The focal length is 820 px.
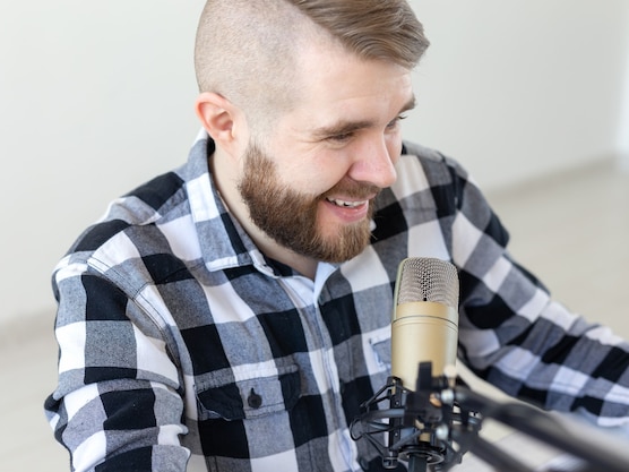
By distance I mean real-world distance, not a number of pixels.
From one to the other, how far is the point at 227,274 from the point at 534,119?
299 centimetres

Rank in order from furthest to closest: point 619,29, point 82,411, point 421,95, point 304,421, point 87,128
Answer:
point 619,29 > point 421,95 > point 87,128 > point 304,421 > point 82,411

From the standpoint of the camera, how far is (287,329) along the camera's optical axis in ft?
3.80

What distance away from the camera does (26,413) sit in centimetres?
235

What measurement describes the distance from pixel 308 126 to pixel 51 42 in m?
1.62

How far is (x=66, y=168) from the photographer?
2.58 meters

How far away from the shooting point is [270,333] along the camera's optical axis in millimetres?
1142

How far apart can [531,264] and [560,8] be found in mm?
1252

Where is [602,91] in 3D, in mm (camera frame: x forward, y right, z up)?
(4092, 1438, 723)

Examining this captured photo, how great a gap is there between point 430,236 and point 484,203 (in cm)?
13

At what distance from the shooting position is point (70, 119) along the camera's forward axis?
2.54 meters

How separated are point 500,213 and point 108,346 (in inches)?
116

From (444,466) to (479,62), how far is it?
9.68 ft

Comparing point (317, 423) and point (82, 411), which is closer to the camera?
point (82, 411)

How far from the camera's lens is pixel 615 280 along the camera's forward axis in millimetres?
3114

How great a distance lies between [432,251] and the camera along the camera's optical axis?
130 cm

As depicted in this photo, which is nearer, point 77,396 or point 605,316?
point 77,396

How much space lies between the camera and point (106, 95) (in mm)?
2581

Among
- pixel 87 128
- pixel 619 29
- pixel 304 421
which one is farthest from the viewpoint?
pixel 619 29

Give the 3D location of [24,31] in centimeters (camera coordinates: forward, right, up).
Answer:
(238, -84, 59)

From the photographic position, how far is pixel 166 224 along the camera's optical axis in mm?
1160

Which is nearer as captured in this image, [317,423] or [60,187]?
[317,423]

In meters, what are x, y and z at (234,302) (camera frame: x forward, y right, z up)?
(1.14, -0.11, -0.09)
